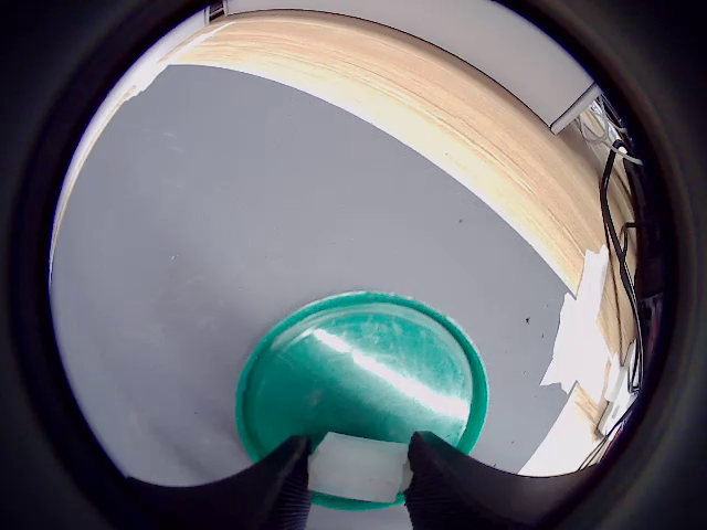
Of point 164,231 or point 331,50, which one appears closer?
point 164,231

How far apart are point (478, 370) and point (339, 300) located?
0.05 metres

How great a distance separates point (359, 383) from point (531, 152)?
0.14 metres

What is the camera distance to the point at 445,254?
0.11 meters

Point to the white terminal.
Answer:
(356, 468)

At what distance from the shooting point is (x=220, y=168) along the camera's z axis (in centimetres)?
10.5

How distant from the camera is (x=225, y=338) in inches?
3.73

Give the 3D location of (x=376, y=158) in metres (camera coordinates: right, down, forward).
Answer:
(0.007, -0.043, 0.110)

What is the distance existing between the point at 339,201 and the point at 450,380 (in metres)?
0.07

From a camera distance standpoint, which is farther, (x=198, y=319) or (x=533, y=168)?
(x=533, y=168)

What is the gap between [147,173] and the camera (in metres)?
0.10

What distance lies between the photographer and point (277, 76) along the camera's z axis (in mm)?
115

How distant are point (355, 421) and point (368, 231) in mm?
64

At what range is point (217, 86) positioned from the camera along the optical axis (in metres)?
0.11

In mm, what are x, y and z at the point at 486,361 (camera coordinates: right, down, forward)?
(48, 32, 101)

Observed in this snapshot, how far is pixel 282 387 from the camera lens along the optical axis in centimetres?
9.1

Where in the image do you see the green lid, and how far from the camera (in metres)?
(365, 387), 0.094 metres

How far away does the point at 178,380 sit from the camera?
0.294 ft
